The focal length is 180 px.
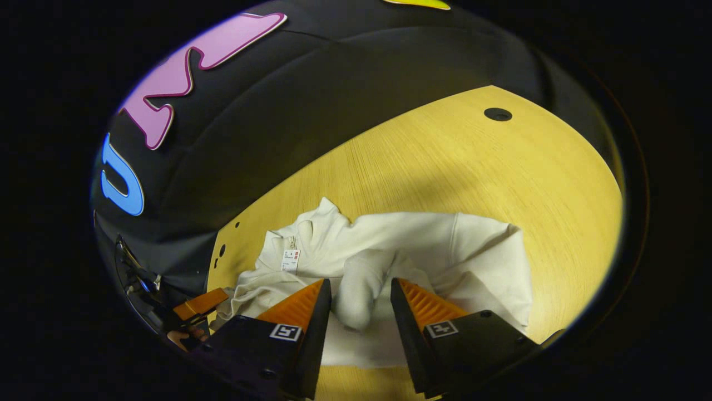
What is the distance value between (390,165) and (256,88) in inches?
10.73

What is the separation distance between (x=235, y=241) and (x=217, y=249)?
0.187 metres

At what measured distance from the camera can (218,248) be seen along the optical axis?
0.492m

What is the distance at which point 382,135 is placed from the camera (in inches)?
12.91

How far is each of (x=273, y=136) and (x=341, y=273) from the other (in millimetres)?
317

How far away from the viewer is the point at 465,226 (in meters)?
0.153

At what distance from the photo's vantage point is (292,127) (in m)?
0.313

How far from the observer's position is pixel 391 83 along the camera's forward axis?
252 mm

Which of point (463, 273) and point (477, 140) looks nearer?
point (463, 273)

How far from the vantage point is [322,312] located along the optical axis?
9.4 cm

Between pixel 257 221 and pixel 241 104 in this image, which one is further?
pixel 257 221

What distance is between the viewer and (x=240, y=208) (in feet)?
1.528

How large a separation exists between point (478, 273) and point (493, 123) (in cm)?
26.5

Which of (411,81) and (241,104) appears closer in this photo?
(241,104)

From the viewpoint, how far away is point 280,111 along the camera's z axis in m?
0.263

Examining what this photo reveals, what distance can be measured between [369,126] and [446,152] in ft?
0.655

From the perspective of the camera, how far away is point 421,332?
2.52 inches

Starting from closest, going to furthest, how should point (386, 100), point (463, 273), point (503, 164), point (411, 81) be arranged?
1. point (463, 273)
2. point (503, 164)
3. point (411, 81)
4. point (386, 100)

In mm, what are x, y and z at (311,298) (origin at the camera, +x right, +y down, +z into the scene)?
(-32, 75, 109)

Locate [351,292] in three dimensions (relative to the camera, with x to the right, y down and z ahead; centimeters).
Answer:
(-0.4, 8.1, 13.0)

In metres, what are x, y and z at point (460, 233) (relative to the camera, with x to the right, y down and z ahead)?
(0.102, 0.031, 0.152)

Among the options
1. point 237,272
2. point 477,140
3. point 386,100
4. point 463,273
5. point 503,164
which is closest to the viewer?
point 463,273

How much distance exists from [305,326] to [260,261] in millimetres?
275
